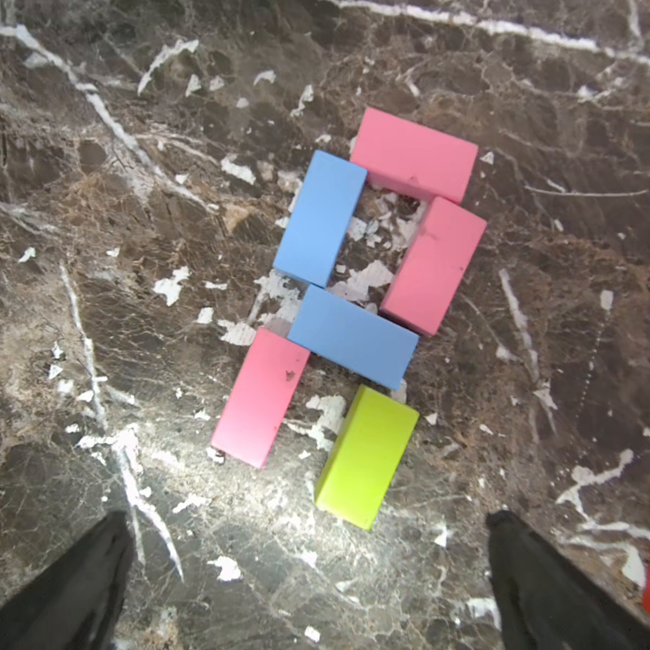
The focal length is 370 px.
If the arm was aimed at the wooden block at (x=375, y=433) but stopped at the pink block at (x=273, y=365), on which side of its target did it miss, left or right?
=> Left.
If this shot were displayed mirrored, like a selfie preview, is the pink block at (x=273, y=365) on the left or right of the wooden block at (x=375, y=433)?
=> Right.
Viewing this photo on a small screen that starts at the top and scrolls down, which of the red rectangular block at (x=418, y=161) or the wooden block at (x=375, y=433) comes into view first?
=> The red rectangular block.
